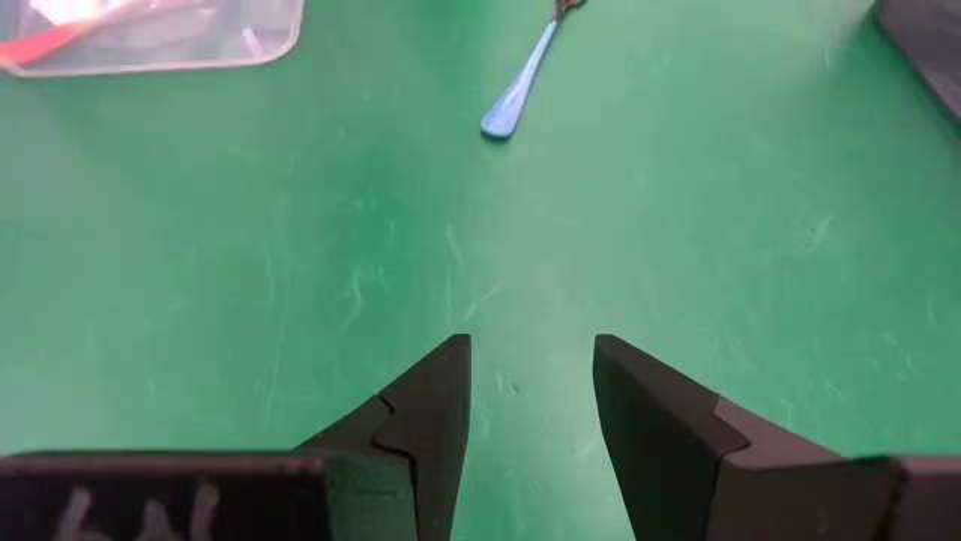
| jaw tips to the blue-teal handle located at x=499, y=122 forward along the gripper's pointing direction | 0.182 m. |
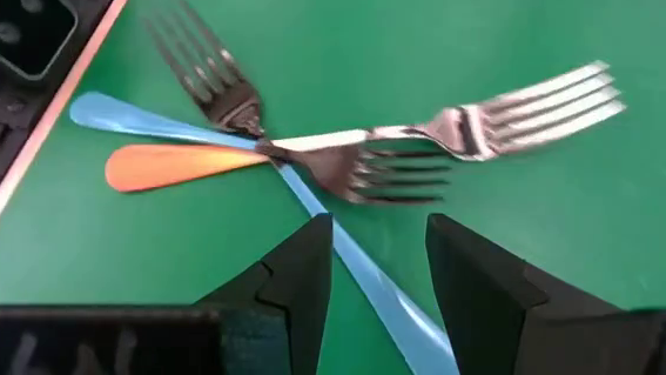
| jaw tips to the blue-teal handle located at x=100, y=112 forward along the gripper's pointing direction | 0.087 m. |
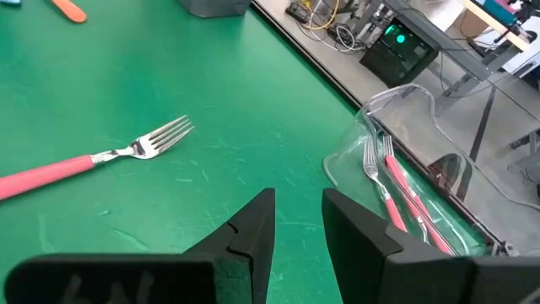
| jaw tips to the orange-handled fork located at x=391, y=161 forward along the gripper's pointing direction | 0.287 m. |
